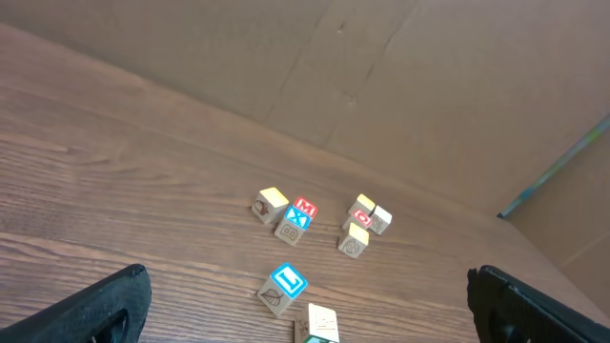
> Is the red-edged block at pixel (303, 205) at a distance of less than 60 cm from the tips of the gripper fingers?
1) Yes
2) No
1
